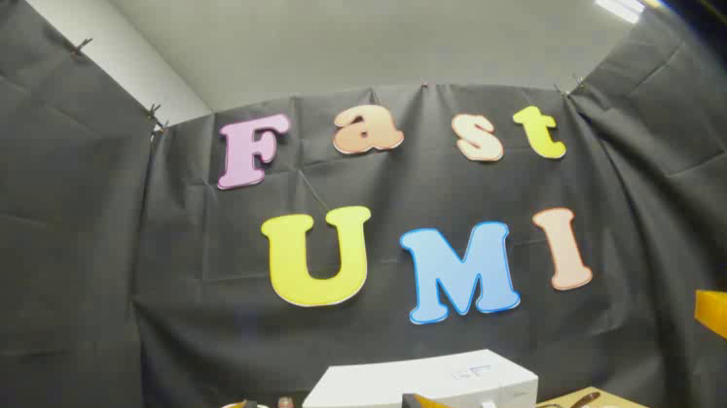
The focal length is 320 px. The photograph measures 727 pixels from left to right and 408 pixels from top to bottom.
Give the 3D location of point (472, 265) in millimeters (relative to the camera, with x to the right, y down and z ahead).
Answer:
(346, 206, 918)

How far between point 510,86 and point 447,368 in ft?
4.75

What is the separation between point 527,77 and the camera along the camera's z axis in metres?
2.40

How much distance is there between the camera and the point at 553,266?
0.91m

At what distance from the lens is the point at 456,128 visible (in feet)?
3.92

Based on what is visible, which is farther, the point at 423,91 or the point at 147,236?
the point at 423,91

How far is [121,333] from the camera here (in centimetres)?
68.9

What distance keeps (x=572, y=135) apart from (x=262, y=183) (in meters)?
1.39

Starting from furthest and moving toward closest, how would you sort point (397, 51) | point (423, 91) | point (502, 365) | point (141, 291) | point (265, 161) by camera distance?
1. point (397, 51)
2. point (423, 91)
3. point (265, 161)
4. point (141, 291)
5. point (502, 365)

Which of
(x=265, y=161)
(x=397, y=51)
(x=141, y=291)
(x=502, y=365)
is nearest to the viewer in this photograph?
(x=502, y=365)

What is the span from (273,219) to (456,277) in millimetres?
621

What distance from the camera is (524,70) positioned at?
2.33 meters

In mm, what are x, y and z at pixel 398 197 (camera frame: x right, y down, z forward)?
(118, -26, 1042)

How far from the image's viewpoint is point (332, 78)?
269.7cm

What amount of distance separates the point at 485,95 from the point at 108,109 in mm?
1603

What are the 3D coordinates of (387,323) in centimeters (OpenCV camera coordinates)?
(7.8, 39.1, 83.9)

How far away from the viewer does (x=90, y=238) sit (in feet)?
2.31

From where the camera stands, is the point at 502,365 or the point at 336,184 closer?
the point at 502,365

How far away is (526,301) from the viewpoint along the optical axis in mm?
854

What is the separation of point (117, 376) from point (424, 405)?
1.03 m

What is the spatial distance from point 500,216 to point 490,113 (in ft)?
1.85

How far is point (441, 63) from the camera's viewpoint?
2482 mm

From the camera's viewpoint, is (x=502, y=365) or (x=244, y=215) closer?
(x=502, y=365)
